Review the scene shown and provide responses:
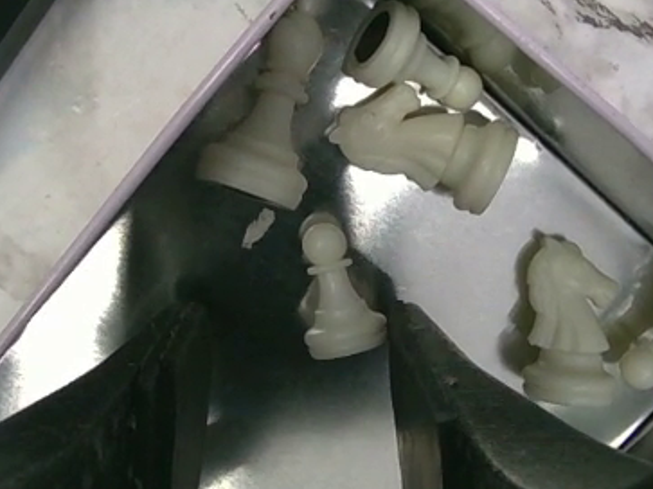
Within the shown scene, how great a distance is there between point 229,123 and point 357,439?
0.230ft

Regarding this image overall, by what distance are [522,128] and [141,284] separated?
0.080 metres

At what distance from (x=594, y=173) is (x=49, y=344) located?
0.366ft

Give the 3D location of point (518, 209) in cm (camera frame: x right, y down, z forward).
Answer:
(3.8, -0.7, 15.5)

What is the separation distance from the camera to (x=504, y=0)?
0.484 feet

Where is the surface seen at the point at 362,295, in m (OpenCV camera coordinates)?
(0.007, 0.010, 0.156)

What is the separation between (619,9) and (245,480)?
121 mm

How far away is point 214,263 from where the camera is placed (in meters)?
0.152

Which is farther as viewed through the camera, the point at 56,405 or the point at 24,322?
the point at 24,322

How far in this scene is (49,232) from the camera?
0.150m

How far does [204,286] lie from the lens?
15.3 cm

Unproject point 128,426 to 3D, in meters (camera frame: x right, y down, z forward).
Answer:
(-0.023, 0.021, 0.089)

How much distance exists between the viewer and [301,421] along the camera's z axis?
0.530 ft

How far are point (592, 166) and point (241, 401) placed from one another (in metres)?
0.084

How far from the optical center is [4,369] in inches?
6.07

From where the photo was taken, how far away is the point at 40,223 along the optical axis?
0.149 m

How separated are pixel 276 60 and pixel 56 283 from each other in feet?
0.199

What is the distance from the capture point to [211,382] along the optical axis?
0.519 feet

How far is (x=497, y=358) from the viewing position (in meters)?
0.162

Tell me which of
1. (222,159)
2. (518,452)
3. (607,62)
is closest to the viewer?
(518,452)

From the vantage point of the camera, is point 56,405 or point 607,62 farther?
point 607,62

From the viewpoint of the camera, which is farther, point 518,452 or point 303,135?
point 303,135

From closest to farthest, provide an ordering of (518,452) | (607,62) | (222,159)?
(518,452) < (222,159) < (607,62)
